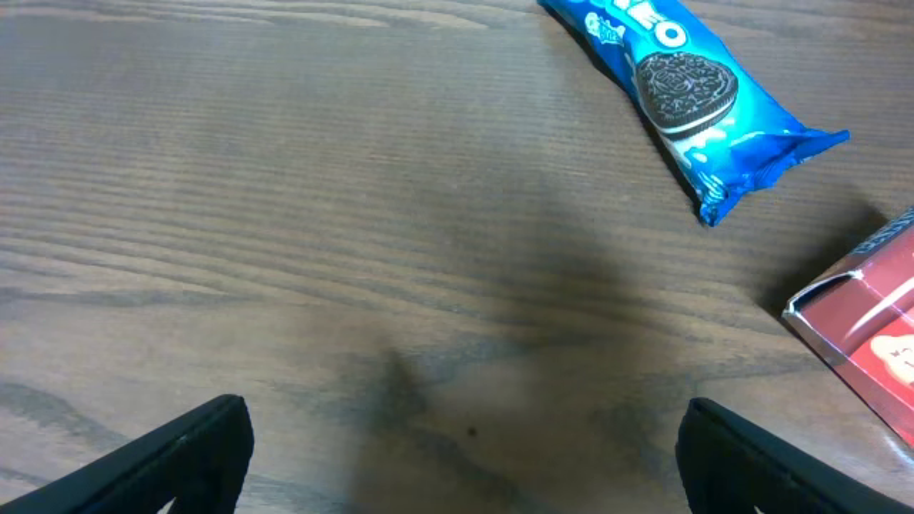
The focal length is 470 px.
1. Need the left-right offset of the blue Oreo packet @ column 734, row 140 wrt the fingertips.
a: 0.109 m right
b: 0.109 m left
a
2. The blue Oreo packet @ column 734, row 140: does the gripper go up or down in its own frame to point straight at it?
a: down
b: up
b
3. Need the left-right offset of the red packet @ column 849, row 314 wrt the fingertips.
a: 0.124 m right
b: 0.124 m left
a
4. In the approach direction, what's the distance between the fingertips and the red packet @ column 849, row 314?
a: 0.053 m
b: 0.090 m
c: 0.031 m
a
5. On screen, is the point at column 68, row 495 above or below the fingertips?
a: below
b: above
a
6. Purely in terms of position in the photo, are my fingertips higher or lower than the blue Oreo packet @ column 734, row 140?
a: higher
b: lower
b
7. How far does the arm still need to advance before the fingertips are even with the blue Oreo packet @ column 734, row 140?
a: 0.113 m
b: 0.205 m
a
